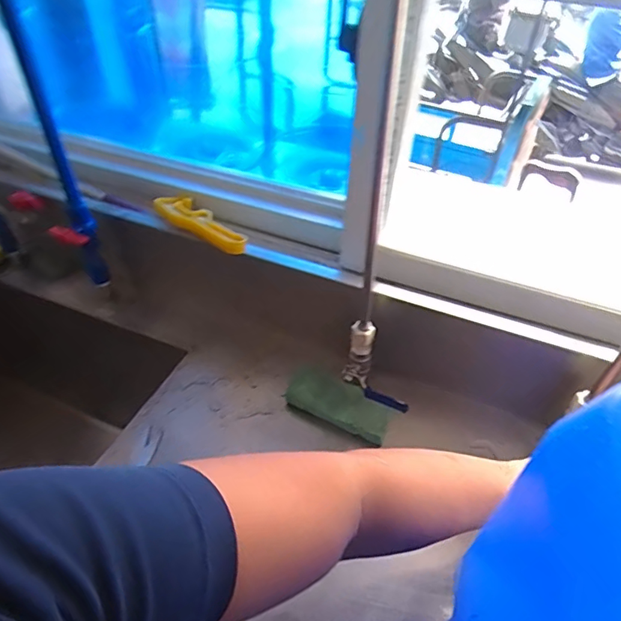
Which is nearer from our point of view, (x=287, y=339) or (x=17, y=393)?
(x=287, y=339)

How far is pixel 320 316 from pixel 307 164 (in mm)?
387

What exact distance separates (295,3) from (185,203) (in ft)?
1.312

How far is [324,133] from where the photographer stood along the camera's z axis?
1.173 metres

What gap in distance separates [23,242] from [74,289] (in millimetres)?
135

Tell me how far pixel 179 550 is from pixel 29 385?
98.2 centimetres

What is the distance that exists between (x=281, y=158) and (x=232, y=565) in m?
0.810

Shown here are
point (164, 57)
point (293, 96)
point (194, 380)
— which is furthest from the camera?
point (164, 57)

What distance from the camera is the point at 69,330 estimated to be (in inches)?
35.05

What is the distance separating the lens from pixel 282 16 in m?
0.821

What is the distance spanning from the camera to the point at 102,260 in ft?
2.580

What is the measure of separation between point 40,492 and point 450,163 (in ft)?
8.592

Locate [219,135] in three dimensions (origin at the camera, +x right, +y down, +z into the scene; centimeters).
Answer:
(-19.2, -36.9, 100.8)

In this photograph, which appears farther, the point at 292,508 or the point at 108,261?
the point at 108,261

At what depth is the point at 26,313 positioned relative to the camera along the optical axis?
35.18 inches

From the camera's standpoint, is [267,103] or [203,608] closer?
[203,608]

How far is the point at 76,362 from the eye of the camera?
968 mm

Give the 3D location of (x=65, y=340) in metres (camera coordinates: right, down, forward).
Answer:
(-0.475, 0.058, 0.926)

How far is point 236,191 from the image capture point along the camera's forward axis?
0.795 meters

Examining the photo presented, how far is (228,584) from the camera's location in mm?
242

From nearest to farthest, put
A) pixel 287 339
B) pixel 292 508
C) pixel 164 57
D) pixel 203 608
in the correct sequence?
1. pixel 203 608
2. pixel 292 508
3. pixel 287 339
4. pixel 164 57

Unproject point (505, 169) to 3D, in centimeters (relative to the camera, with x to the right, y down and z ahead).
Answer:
(83.4, -60.3, 204.1)

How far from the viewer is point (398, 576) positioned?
0.530 meters
